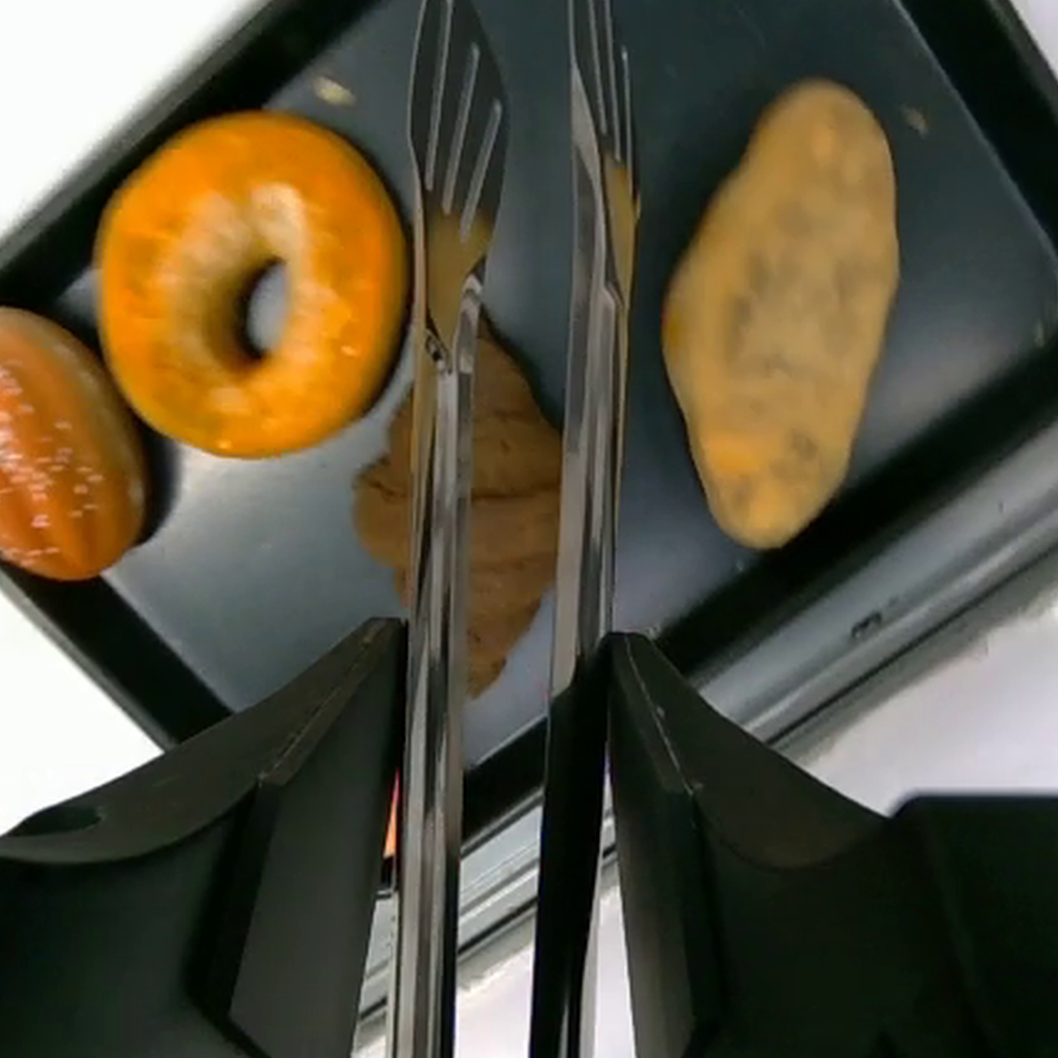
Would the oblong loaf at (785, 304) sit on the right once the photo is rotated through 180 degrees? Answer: no
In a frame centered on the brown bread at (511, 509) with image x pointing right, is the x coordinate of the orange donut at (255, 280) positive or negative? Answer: negative
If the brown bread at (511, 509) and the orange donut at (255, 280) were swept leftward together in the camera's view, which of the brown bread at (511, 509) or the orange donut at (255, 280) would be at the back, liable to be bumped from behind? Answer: the brown bread
